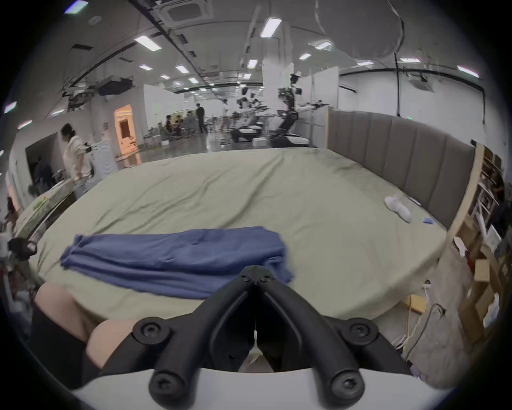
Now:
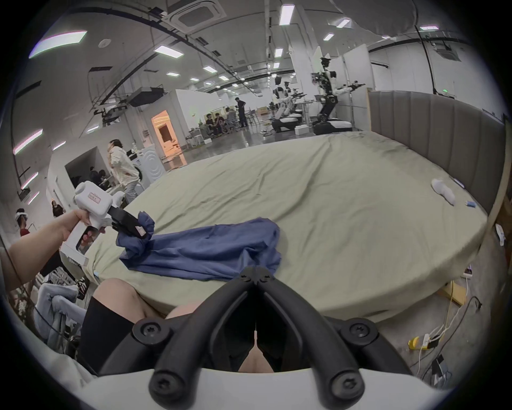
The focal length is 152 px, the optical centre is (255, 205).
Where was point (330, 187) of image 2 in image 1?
[275, 200]
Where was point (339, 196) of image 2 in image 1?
[283, 210]
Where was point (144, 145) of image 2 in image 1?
[102, 139]
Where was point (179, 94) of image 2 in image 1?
[146, 90]
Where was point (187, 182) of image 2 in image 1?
[132, 184]
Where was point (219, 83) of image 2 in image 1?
[188, 85]
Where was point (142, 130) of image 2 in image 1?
[102, 122]
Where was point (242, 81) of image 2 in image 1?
[211, 86]
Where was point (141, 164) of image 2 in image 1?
[95, 159]
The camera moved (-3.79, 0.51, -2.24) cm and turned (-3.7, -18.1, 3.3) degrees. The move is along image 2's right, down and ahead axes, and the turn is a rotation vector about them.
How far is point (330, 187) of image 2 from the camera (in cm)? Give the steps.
In image 1: (275, 200)
Lens distortion: too large to triangulate
Estimated depth ~ 44.6 cm
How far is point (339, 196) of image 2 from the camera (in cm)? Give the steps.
In image 1: (283, 210)
Lens distortion: too large to triangulate
Estimated depth ~ 39.9 cm
